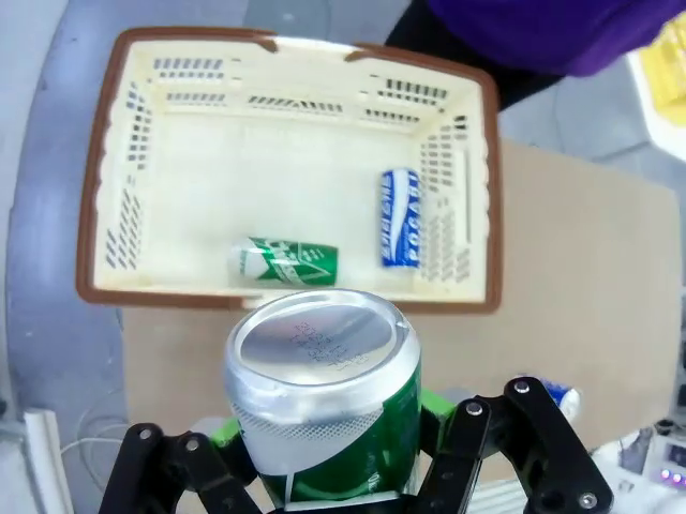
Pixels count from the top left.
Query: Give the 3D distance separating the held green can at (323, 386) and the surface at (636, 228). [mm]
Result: 885
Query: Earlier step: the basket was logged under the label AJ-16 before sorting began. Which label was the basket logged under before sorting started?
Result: AJ-16
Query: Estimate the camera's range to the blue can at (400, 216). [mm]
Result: 496
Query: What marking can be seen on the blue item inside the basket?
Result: White lettering and a white wave
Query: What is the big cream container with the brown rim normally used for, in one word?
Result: Shopping
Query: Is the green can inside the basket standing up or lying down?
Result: It is lying on its side.
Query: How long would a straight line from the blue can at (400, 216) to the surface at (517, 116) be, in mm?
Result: 1503
